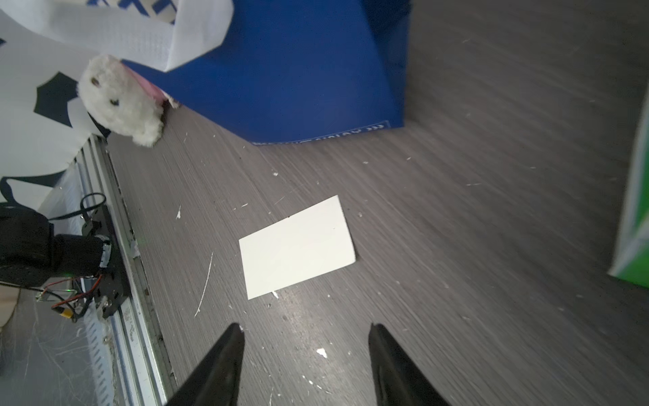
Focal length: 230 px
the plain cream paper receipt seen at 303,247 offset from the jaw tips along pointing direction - 14.3 centimeters.
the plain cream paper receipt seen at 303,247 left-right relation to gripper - Left.
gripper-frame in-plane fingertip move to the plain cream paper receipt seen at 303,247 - Left: 1.3 centimeters and down: 6.4 centimeters.
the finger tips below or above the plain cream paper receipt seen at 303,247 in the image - Below.
